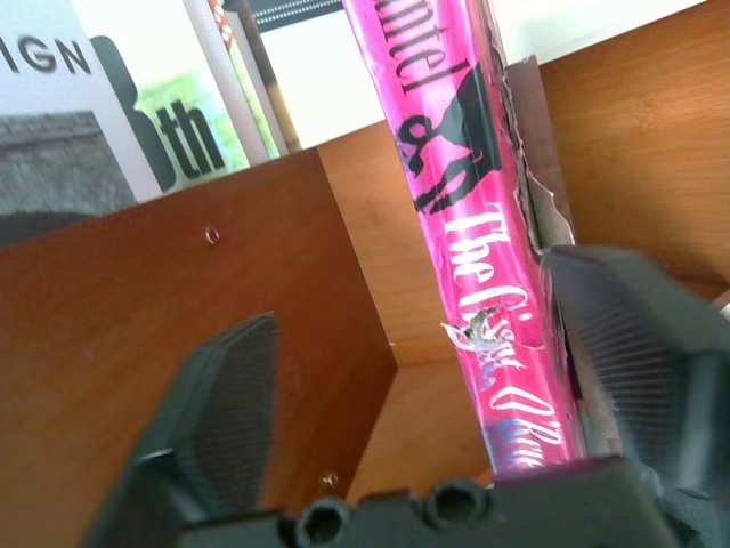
Measure how far point (381,85) and point (114,529) are from each other.
1) 100 mm
2) 48 mm
1

How far from the camera would you say point (381,85) is?
1) 70 mm
2) 248 mm
3) 162 mm
4) 106 mm
4

I need the depth offset of point (426,48) relative to point (114,529), please.
1) 36 mm
2) 21 mm
1

What's the depth to point (196,410)?
1) 74 mm
2) 34 mm
3) 162 mm
1

What distance separates point (590,473) from the camera?
1) 27 mm
2) 51 mm
2

Please compute the straight-line distance between point (590,473) and point (152,264).
1) 162 mm
2) 397 mm
3) 103 mm
4) 254 mm
1

